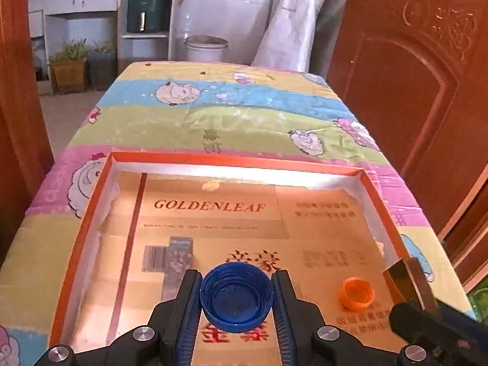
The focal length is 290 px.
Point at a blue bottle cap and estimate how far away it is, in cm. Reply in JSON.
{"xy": [237, 293], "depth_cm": 12.1}
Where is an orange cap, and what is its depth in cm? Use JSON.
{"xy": [356, 293], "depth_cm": 22.8}
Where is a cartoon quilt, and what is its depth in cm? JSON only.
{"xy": [234, 110], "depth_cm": 45.3}
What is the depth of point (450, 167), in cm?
56.6
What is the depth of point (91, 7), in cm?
122.5
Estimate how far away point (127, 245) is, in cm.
24.6
